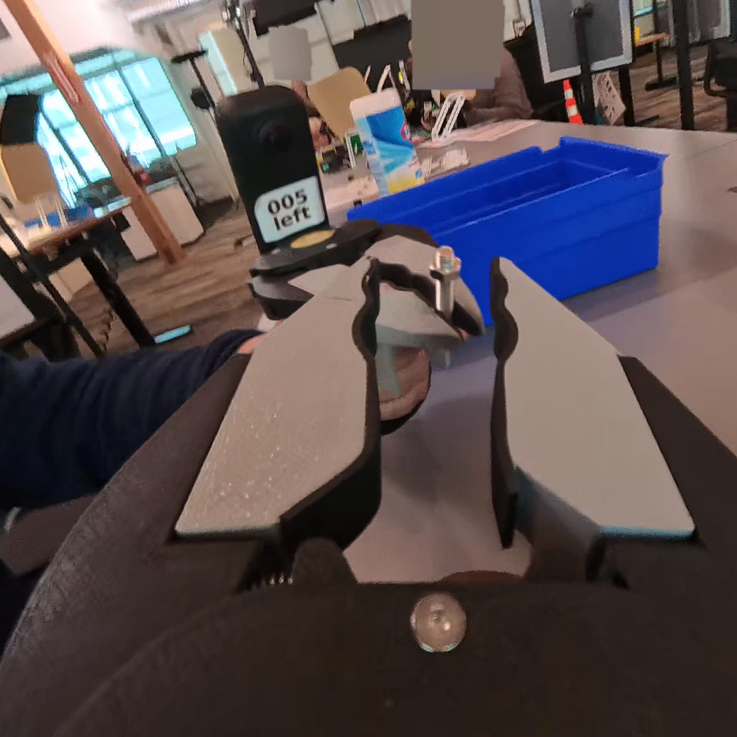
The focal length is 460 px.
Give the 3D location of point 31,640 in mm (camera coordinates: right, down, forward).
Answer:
(-36, 29, 63)

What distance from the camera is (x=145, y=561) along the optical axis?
0.068 m

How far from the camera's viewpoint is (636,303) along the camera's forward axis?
34.9 cm

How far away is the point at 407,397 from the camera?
271 millimetres

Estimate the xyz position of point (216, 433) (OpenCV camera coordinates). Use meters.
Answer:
(-0.024, 0.009, 0.083)

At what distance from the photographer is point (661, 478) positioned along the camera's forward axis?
0.218ft

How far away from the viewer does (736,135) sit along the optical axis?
568 mm

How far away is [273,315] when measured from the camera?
22.1cm

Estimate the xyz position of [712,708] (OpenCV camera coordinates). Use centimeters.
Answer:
(3.3, 3.2, 4.4)

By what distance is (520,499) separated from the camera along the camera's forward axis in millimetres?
72

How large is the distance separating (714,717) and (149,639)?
0.059 meters

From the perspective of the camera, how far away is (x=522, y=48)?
1891 mm

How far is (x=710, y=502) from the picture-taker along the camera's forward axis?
63mm
